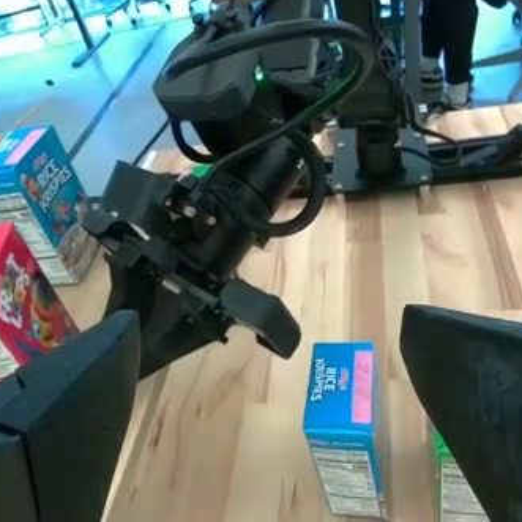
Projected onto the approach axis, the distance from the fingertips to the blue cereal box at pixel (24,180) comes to thirty-two centimetres.
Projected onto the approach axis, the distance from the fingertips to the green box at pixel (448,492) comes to eighteen centimetres.
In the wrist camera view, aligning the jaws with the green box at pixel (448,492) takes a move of fifteen centimetres to the right and twenty-three centimetres down.
